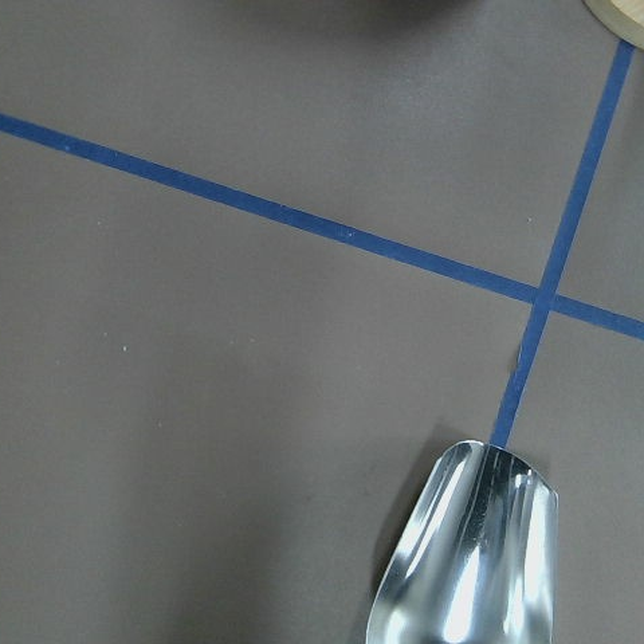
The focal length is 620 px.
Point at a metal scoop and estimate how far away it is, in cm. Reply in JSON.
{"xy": [468, 580], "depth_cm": 33.2}
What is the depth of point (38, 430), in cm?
35.2
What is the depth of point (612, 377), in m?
0.360
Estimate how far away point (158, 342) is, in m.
0.355
